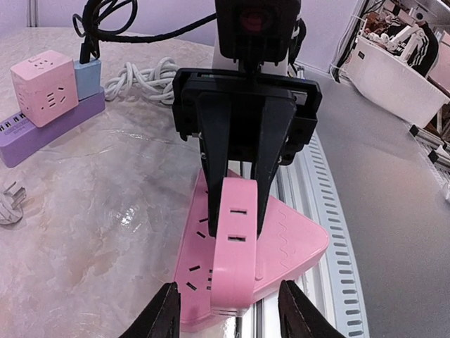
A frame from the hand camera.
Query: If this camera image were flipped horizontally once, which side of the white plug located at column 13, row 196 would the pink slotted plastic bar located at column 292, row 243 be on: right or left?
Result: left
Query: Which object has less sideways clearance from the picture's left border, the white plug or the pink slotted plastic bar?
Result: the white plug
